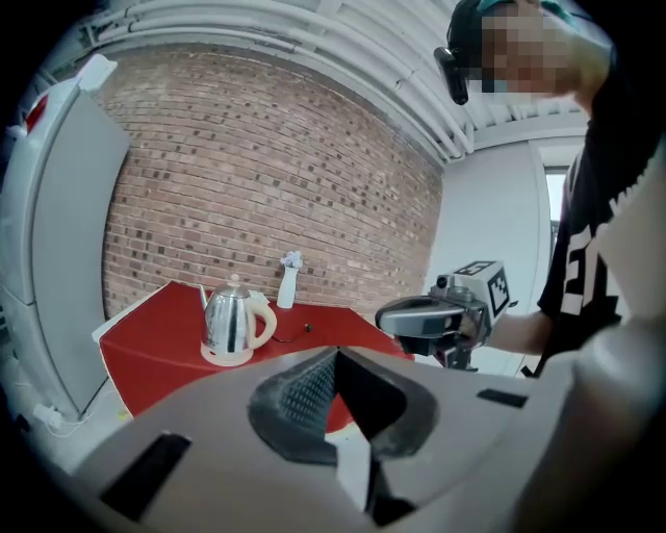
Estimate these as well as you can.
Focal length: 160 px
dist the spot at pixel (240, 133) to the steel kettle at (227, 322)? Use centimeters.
105.3

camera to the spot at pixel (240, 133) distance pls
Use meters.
0.696

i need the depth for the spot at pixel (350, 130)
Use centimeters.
100.1

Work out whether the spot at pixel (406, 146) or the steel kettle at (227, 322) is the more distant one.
spot at pixel (406, 146)

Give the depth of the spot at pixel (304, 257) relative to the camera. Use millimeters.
1002

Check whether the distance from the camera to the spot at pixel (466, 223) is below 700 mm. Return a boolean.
false

